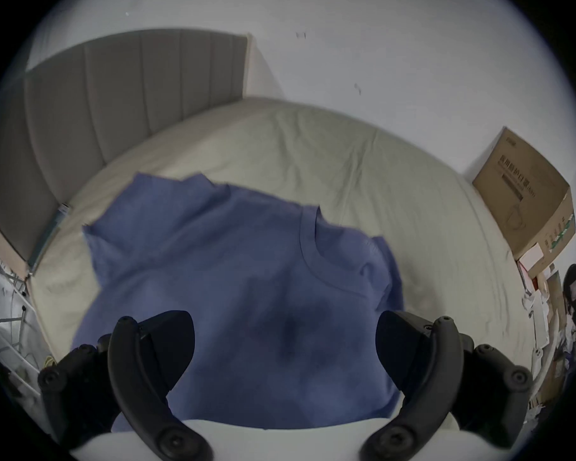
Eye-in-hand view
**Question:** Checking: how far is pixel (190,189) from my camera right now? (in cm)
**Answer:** Around 22.1 centimeters.

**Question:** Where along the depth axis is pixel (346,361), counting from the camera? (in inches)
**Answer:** It's roughly 5.2 inches from the lens.

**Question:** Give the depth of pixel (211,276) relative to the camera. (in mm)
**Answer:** Approximately 169 millimeters.

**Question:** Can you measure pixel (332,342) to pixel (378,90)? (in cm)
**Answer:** Just about 101.7 centimeters.

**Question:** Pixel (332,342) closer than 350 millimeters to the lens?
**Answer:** Yes.

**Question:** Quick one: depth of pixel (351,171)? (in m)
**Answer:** Approximately 0.357 meters.

